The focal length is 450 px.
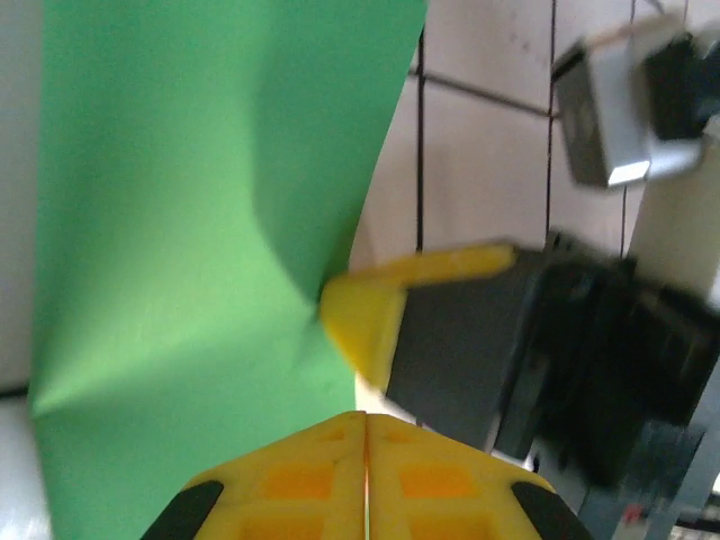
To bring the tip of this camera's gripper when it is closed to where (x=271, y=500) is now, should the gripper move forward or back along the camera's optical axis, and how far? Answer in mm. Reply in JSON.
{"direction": "back", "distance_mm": 33}

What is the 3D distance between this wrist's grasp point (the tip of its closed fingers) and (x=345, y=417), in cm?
1.0

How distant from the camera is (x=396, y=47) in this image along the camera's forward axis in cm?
16.8

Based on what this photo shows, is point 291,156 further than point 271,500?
Yes

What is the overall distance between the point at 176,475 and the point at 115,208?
0.077 meters

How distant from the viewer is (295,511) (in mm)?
58

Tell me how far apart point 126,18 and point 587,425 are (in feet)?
0.520

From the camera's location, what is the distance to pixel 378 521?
0.058 metres

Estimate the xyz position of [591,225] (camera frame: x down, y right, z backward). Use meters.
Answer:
(-0.029, 0.146, -0.276)

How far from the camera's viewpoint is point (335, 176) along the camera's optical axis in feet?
0.509

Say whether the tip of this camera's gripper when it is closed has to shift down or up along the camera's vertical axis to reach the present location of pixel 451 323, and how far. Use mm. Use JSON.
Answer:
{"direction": "up", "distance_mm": 20}

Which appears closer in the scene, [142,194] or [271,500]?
[271,500]

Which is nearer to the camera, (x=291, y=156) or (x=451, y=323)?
(x=451, y=323)

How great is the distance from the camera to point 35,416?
106 mm

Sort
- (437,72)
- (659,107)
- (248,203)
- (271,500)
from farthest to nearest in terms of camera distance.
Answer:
1. (437,72)
2. (248,203)
3. (659,107)
4. (271,500)

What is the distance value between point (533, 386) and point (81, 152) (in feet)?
0.436

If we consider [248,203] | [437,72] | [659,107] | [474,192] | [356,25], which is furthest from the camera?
[474,192]

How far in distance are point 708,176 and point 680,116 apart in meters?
0.016

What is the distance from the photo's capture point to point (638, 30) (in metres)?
0.104

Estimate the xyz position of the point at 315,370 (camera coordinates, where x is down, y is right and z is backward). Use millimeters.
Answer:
(34, -15, -155)

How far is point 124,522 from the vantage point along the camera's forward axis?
12.0cm

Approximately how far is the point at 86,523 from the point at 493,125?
212mm

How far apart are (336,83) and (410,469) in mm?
128

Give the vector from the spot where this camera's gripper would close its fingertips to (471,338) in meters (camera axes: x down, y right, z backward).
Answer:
(-0.017, 0.029, -0.026)

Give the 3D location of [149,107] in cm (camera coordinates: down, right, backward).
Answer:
(-4.4, -5.5, -11.7)

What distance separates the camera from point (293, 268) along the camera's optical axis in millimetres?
147

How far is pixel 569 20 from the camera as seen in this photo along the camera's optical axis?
245mm
